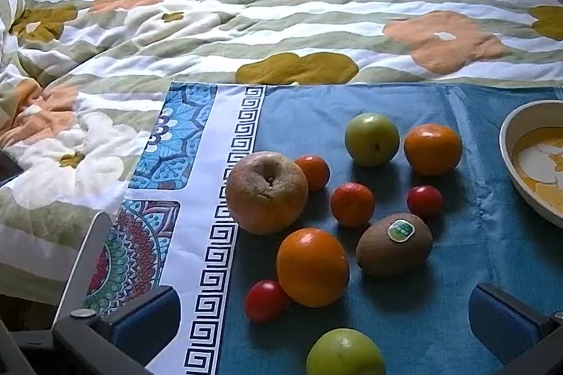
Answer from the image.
The kiwi located at x=384, y=254 measures 6.4 cm across.
The cream bowl located at x=534, y=116 appears at a camera distance of 47.5 cm.
